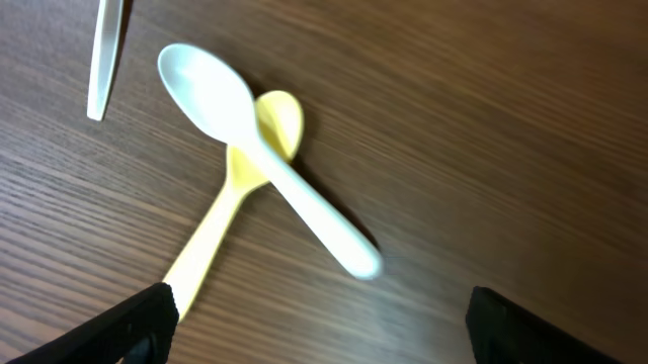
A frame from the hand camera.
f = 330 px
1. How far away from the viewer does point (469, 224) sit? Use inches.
7.6 inches
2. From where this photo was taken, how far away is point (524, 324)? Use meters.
0.070 meters
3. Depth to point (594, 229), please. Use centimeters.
19.6 centimeters
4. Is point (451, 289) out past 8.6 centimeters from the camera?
yes
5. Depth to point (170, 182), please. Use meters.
0.185 meters
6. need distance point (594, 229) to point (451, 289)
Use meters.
0.093 meters
